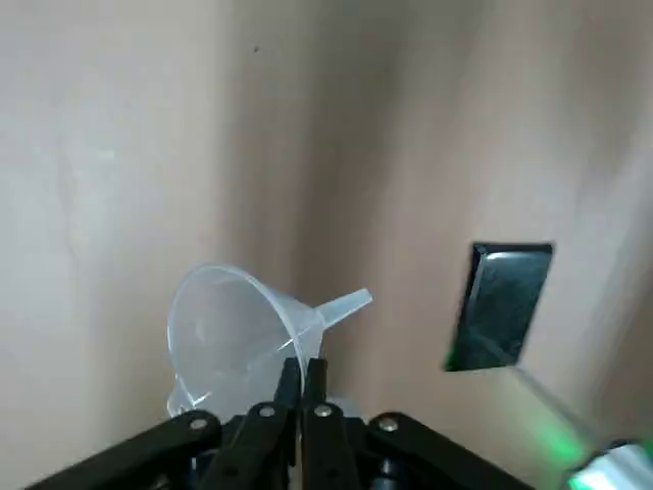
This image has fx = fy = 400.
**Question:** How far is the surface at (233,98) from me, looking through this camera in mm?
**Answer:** 401 millimetres

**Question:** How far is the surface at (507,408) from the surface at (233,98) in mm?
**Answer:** 649 millimetres

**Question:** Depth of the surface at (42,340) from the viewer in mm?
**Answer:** 436 millimetres

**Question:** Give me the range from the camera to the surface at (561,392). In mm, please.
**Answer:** 698 millimetres

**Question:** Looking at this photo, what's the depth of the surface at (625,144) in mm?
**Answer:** 543 millimetres

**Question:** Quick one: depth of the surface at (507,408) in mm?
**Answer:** 676 millimetres

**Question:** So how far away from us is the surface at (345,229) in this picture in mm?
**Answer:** 482 millimetres

